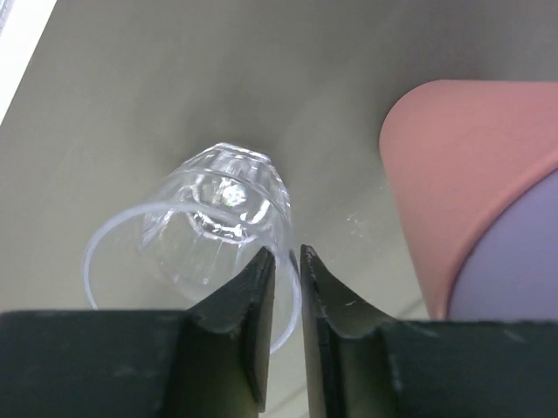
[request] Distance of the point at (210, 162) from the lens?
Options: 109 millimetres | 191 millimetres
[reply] 191 millimetres
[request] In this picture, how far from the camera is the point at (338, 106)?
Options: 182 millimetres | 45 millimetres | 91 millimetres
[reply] 182 millimetres
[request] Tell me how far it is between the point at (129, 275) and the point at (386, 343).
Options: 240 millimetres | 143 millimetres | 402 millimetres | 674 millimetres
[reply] 240 millimetres
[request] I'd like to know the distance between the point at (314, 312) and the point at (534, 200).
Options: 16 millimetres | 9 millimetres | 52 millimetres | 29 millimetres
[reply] 52 millimetres
